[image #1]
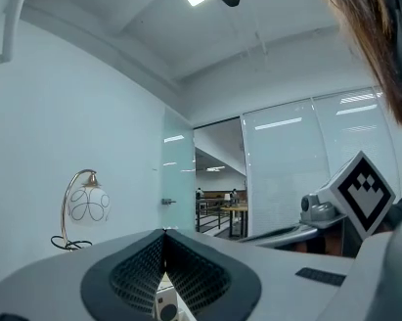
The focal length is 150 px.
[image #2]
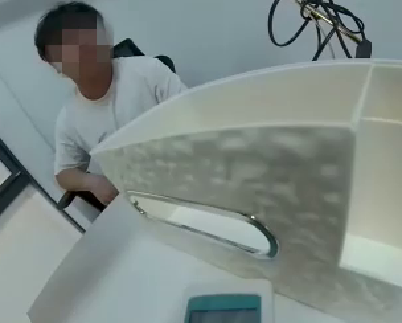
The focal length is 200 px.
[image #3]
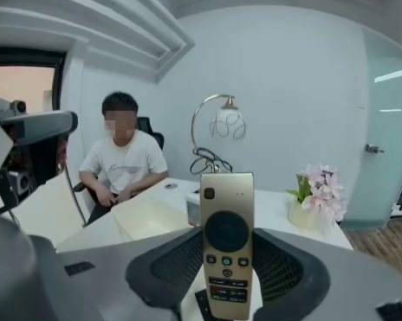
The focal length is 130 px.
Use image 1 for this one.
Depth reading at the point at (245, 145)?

231 centimeters

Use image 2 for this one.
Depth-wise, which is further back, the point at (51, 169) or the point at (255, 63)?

The point at (255, 63)

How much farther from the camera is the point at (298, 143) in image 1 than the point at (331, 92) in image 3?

123 centimeters

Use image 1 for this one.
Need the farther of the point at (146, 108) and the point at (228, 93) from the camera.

The point at (228, 93)

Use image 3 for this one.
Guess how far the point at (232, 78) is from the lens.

112 centimeters

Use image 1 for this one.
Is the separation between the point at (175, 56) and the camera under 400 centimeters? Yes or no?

Yes

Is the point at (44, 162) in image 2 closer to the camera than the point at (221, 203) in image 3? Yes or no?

No

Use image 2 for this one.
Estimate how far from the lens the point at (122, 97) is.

69 centimeters

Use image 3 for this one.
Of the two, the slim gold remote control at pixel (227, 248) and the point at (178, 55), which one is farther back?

The point at (178, 55)

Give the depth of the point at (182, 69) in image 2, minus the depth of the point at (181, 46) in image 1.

-81 centimeters

